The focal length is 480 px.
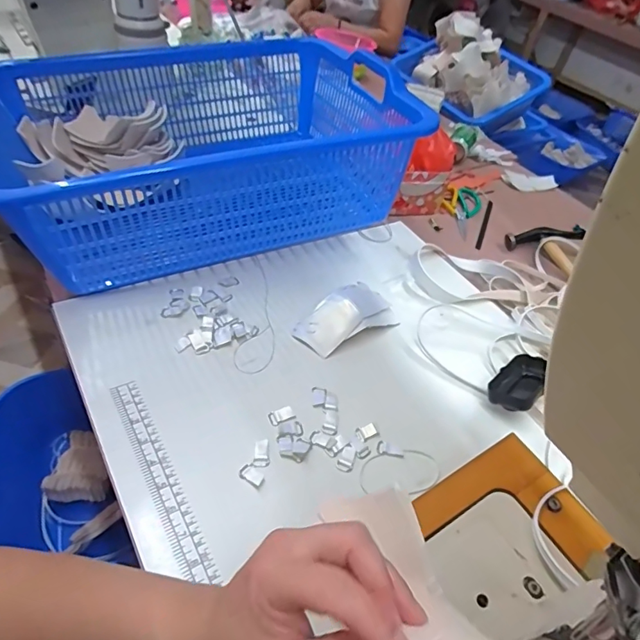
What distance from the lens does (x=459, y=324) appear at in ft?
2.105

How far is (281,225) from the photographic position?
61.9 cm

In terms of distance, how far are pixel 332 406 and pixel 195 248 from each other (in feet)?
0.841

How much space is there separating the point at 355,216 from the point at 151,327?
30.6 cm

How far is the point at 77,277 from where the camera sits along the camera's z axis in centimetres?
56.0

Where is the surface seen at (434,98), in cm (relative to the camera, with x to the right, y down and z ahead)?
(31.6, -60.7, 128.4)

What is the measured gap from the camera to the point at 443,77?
142.3 centimetres

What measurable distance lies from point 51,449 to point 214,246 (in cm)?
86.2

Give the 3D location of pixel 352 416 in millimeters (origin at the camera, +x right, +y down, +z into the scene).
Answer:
(36, 105, 512)

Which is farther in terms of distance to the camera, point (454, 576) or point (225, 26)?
point (225, 26)

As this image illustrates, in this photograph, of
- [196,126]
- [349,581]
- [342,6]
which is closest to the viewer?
[349,581]

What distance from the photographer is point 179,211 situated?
0.540 meters

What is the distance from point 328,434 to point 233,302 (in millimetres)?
221

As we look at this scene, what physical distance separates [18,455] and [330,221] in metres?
0.985

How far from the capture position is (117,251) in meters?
0.547

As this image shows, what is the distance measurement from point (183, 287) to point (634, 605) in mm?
541

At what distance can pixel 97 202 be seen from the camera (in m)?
0.636

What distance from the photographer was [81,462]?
1.130m

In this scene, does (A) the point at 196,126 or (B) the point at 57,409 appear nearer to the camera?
(A) the point at 196,126

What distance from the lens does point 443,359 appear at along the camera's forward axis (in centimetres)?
59.6

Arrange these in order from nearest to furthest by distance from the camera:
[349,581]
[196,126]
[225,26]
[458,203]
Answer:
[349,581]
[196,126]
[458,203]
[225,26]

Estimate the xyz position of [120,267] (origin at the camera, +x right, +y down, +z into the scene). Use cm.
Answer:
(-23.5, -6.2, 57.7)
